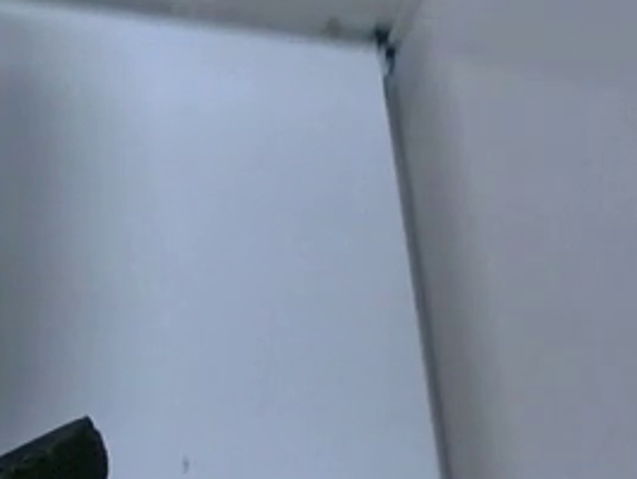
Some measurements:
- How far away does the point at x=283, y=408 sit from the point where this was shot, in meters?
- 0.597 m.
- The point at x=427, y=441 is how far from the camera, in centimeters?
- 60.7 cm.
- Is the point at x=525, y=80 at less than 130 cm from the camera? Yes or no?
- Yes.
